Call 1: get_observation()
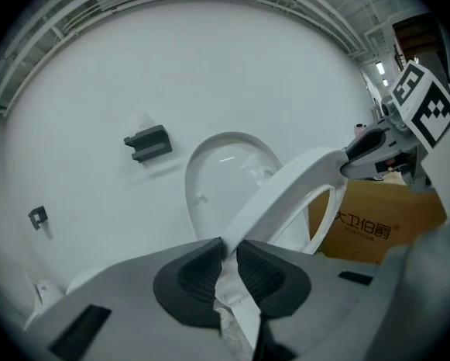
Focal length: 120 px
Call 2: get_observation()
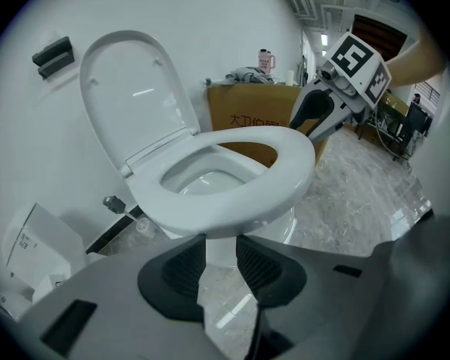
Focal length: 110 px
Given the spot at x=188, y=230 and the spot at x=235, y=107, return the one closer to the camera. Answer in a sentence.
Pretty sure it's the spot at x=188, y=230.
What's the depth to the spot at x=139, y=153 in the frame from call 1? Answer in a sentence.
The spot at x=139, y=153 in the frame from call 1 sits about 39.5 cm away.
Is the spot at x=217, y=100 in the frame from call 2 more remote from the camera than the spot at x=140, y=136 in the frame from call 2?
Yes.
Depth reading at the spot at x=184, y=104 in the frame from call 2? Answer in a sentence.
It's 42.3 cm away.
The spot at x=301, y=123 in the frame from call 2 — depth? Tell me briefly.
Roughly 19.3 cm from the viewpoint.
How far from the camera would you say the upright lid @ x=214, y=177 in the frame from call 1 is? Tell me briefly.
About 36.4 cm from the camera.
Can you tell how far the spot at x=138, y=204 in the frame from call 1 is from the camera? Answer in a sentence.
The depth is 47.8 cm.
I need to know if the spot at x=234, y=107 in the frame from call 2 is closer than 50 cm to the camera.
No.
